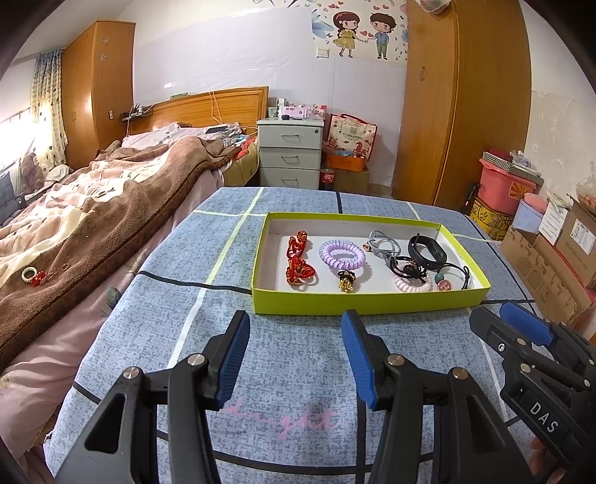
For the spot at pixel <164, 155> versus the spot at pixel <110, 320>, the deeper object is the spot at pixel <164, 155>.
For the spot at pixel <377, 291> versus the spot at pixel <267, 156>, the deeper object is the spot at pixel <267, 156>.
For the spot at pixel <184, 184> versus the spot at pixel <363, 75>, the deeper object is the spot at pixel <363, 75>.
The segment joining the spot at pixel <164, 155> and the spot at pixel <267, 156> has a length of 628 millimetres.
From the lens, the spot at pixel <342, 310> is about 207 millimetres away.
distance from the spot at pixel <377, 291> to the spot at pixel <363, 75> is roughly 1790 millimetres
